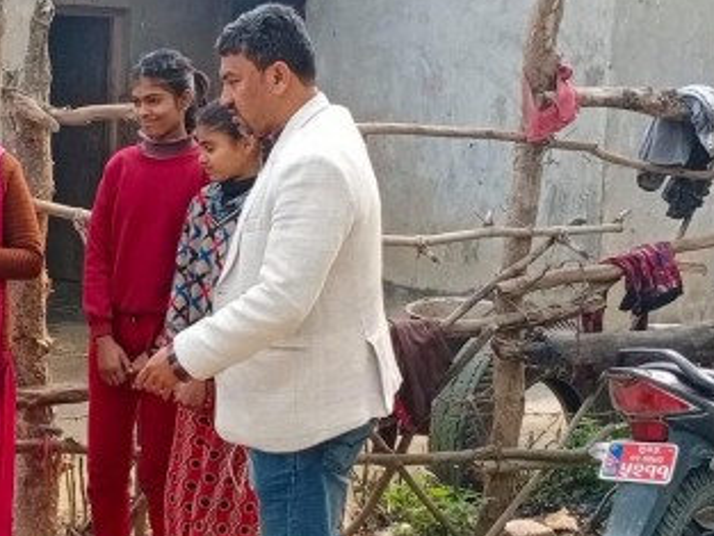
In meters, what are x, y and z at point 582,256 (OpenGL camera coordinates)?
(0.80, 0.04, -5.66)

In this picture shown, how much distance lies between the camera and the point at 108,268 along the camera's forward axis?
14.3 feet

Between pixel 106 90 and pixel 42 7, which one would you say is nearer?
pixel 42 7

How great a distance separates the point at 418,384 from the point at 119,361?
138 cm

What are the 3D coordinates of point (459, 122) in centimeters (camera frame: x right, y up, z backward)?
(62, 90, -956)

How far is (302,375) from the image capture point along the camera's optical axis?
335cm

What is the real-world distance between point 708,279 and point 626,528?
5955mm

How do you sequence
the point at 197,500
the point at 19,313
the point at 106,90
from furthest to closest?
the point at 106,90, the point at 19,313, the point at 197,500

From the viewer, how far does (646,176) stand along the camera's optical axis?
6008mm

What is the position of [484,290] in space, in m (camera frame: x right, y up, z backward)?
(0.42, -0.08, -5.24)

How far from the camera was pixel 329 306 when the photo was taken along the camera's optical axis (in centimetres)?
337

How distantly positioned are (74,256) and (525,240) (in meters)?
6.76

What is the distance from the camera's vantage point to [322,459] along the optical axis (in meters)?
3.41

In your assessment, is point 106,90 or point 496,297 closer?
point 496,297

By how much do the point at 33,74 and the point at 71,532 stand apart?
62.6 inches

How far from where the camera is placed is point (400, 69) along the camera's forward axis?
391 inches

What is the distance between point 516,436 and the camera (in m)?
5.38

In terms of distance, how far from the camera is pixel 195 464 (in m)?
4.13

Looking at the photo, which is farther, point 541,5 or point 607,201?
point 607,201

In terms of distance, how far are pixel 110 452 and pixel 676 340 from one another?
209 centimetres

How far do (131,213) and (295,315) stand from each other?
1.23 metres

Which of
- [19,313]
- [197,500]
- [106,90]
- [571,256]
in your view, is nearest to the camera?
[197,500]

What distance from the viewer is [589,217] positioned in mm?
8898
